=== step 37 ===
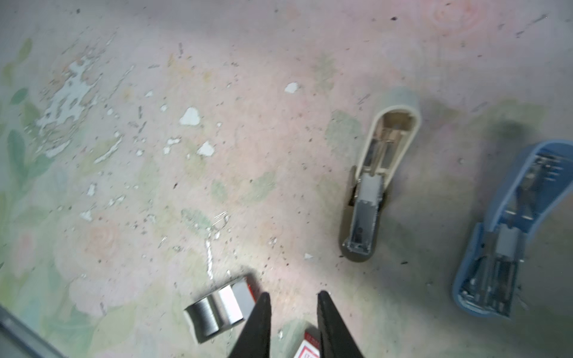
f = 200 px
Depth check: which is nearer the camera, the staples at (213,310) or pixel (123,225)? The staples at (213,310)
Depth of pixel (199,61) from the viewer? 19.8cm
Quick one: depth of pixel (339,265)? 16.1cm
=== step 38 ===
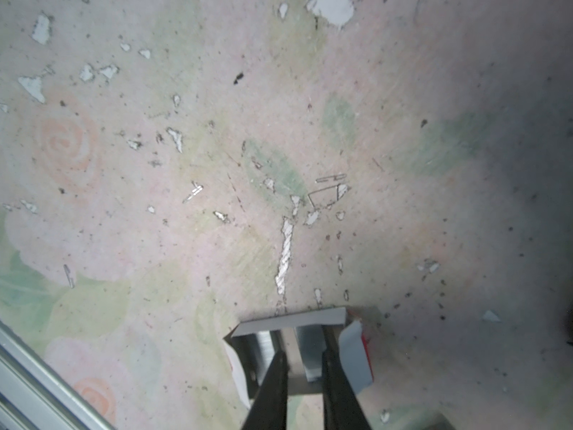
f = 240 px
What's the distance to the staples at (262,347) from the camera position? 10.5cm
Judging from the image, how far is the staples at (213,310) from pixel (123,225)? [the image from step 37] 12.0cm
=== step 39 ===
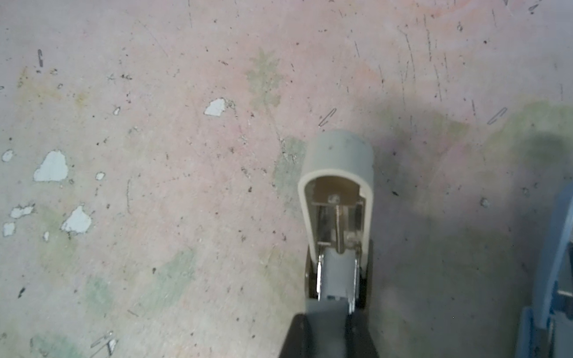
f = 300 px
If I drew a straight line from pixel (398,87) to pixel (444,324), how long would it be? 10.9cm
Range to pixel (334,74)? 15.8cm
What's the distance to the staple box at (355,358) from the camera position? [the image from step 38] 9.3cm
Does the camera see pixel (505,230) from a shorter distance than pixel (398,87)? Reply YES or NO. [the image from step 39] YES
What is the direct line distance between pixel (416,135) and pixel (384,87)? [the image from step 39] 2.9cm
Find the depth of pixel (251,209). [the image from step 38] 10.8cm
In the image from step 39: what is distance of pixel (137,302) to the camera 16.5cm
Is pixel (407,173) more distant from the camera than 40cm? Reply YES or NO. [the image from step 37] NO
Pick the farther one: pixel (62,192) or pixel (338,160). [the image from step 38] Pixel (62,192)
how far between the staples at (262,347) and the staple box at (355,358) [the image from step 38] 4.0cm
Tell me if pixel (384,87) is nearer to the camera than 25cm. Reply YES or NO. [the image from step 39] YES
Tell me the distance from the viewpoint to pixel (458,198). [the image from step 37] 15.2cm
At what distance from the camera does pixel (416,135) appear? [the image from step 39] 14.4cm
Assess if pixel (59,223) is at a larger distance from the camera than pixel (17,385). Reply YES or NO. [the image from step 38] NO
